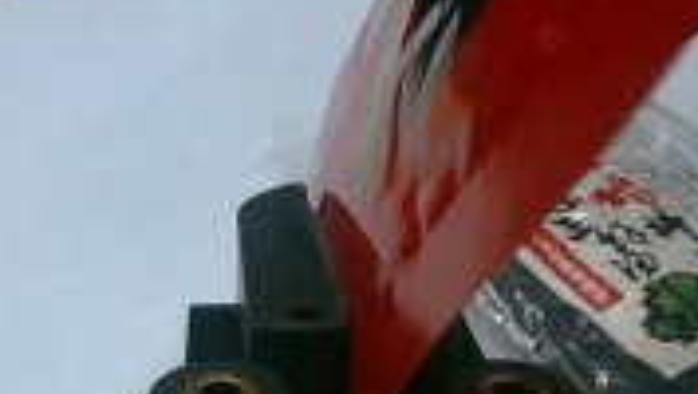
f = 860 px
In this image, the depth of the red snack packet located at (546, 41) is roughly 66 millimetres.
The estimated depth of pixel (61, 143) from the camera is 399 millimetres.
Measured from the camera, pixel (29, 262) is 338 millimetres away.
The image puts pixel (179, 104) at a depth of 433 millimetres.
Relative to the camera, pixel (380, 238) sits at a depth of 86 millimetres.
